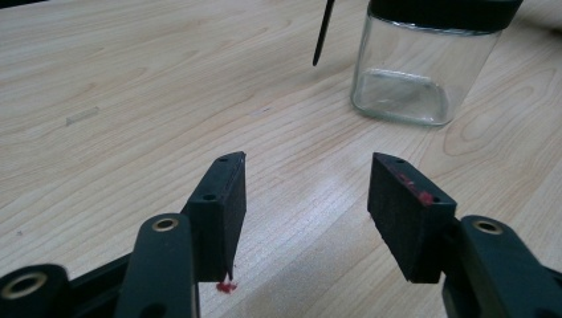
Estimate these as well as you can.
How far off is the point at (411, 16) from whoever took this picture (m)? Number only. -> 0.149
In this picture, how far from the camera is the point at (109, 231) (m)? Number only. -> 0.142
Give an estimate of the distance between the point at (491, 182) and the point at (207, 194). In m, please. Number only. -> 0.168
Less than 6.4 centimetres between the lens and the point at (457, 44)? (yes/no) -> no
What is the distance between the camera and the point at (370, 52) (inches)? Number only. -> 6.9
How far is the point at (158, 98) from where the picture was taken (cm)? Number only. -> 21.9
